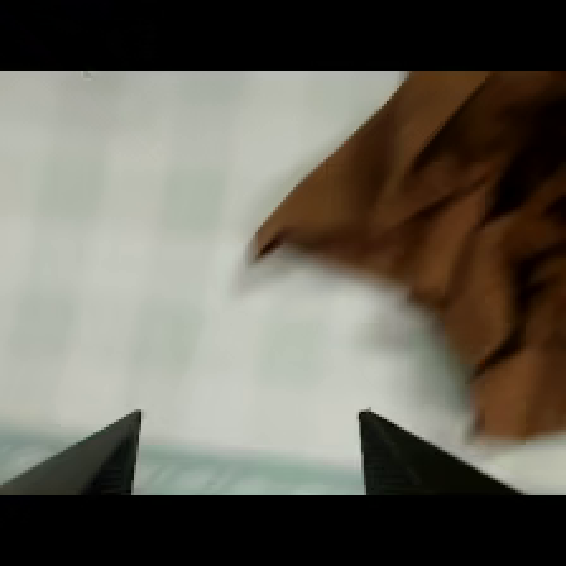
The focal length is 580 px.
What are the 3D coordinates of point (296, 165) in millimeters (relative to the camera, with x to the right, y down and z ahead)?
(32, -94, 364)

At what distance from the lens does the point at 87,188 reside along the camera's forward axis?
1.228ft

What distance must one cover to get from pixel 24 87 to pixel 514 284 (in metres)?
0.334

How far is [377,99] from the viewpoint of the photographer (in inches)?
14.20

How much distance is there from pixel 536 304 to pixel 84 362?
27.9 cm

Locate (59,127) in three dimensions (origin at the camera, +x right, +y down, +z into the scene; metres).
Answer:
(-0.121, -0.122, 0.377)

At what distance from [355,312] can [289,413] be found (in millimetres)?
75

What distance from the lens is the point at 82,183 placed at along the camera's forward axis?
37.5 cm

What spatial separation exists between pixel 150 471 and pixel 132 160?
19.7cm

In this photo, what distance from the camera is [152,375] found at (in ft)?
1.189

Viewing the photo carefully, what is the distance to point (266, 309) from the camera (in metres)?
0.362

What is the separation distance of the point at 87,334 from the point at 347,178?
0.624ft

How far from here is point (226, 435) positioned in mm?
356

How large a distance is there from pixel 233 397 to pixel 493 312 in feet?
0.534

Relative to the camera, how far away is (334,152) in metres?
0.360

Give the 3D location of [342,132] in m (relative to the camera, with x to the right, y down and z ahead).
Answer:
(0.060, -0.114, 0.362)

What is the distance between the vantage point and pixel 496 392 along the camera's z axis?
0.341m

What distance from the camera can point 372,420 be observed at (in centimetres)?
18.6
